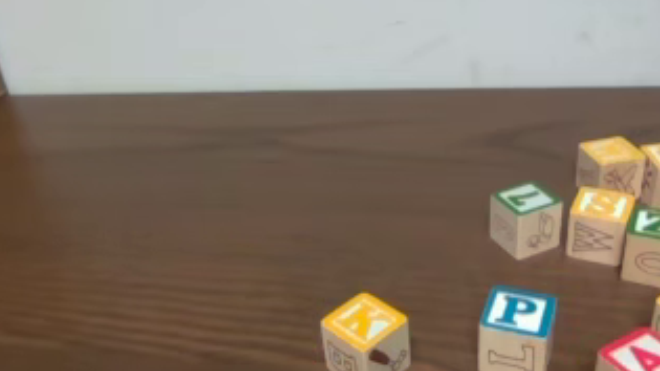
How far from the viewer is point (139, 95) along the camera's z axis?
2.248 feet

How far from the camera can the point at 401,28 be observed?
1.970 ft

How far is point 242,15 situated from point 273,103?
0.281ft

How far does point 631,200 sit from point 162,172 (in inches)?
13.20

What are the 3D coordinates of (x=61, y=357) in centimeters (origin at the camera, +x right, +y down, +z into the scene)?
(-14.3, 9.2, 35.6)

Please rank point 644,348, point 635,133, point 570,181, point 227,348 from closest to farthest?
point 644,348 → point 227,348 → point 570,181 → point 635,133

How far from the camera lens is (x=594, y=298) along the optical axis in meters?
0.35

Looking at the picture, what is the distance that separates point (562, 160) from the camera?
0.48m

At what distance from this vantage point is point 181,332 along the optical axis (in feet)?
1.20

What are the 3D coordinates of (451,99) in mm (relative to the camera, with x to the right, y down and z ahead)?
(104, -74, 594)

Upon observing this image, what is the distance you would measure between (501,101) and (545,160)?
10.7 centimetres

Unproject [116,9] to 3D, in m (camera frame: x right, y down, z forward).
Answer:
(-0.205, -0.168, 0.652)

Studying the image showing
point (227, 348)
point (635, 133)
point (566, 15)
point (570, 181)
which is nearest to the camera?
point (227, 348)

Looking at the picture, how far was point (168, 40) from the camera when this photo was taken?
65.7 centimetres

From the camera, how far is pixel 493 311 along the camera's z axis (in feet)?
1.02

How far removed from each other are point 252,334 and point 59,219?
0.21 metres

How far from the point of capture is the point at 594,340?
0.33 m

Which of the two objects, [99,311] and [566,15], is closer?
[99,311]

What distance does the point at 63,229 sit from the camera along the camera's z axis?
0.47 metres

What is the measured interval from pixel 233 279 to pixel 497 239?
0.16 meters

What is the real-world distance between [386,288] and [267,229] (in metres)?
0.10

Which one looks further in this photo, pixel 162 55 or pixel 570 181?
pixel 162 55

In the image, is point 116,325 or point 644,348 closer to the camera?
point 644,348
